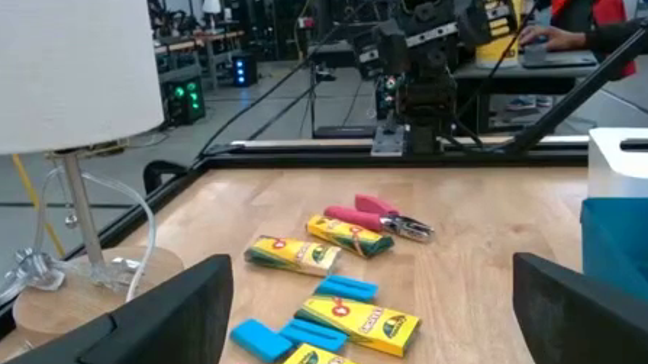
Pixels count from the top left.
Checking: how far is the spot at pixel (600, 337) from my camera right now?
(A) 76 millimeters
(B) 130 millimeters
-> (A) 76 millimeters
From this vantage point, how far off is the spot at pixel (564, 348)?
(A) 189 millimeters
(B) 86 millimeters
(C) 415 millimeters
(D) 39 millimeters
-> (B) 86 millimeters
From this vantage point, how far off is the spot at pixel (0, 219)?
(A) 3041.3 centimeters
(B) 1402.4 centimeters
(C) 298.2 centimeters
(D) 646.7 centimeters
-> (C) 298.2 centimeters
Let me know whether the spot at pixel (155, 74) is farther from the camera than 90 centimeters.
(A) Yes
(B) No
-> (B) No
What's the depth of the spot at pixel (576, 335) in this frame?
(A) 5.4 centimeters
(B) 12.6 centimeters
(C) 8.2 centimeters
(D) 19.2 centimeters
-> (C) 8.2 centimeters
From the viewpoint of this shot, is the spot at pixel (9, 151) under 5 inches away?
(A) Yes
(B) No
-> (B) No
